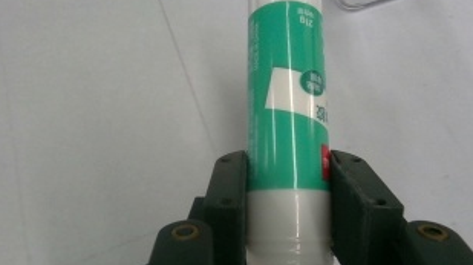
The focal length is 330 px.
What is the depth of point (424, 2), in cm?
18.6
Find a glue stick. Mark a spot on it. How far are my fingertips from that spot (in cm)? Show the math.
Where the fingertips would meet: pixel (284, 185), depth ≈ 11.2 cm
Glue stick: pixel (288, 195), depth ≈ 7.9 cm
Forward = object depth − fingertip depth = 7.9 − 11.2 = -3.3 cm
Right of the fingertips ≈ -0.2 cm
Down from the fingertips ≈ 0.0 cm
Total distance = √(forward² + right² + down²) = √((-3.3)² + (-0.2)² + 0.0²) = 3.3 cm
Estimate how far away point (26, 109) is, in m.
0.170
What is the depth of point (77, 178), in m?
0.157
